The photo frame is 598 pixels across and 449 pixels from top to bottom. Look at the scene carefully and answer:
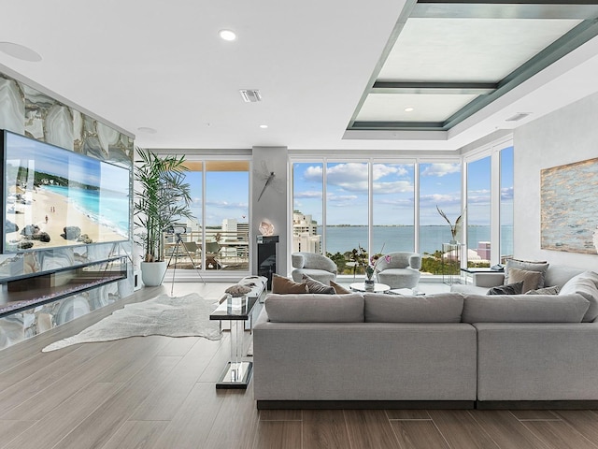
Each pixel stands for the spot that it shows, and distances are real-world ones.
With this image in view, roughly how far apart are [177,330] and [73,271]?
175cm

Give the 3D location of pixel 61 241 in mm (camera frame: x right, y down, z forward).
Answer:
(-2950, 214, 4426)

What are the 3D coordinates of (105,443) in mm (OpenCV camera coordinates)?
(-1107, 1251, 2037)

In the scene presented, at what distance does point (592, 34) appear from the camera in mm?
2963

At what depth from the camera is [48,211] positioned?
4180 mm

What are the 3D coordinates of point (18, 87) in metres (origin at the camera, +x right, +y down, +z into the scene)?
(-2.97, -1.45, 3.78)

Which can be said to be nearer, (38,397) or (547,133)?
(38,397)

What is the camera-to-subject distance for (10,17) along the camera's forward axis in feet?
8.57

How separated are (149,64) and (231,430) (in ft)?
10.5

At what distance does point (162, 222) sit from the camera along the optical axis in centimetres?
667

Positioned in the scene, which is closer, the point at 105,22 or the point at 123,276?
the point at 105,22

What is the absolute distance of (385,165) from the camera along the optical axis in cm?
757

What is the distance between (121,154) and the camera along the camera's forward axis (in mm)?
5898

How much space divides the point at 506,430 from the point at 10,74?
5272 mm

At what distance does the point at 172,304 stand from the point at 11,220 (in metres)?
2.26

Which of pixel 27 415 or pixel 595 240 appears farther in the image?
pixel 595 240

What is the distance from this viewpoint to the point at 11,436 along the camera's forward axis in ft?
6.95

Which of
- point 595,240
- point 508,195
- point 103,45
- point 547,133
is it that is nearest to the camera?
point 103,45

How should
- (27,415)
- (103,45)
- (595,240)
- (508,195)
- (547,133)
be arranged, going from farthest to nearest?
(508,195) > (547,133) > (595,240) > (103,45) > (27,415)

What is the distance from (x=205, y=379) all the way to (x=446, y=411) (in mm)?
1810

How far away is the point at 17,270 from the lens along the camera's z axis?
3754 millimetres

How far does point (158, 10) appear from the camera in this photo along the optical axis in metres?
2.53

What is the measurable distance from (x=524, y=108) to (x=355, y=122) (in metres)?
2.74
